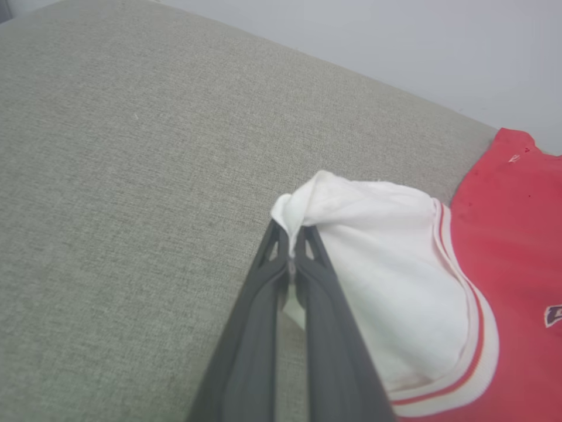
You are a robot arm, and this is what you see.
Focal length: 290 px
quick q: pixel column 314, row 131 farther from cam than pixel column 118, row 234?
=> yes
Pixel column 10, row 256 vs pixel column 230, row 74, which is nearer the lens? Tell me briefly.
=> Pixel column 10, row 256, it seems.
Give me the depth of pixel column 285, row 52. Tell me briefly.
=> Somewhere near 0.38 meters.
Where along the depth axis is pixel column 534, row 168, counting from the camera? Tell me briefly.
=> Maybe 0.31 meters.
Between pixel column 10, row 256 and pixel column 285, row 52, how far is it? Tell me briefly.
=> My estimate is 0.36 meters.
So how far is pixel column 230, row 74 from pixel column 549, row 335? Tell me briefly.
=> Looks like 0.35 meters.
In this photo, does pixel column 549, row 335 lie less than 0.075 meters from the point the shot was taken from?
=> no
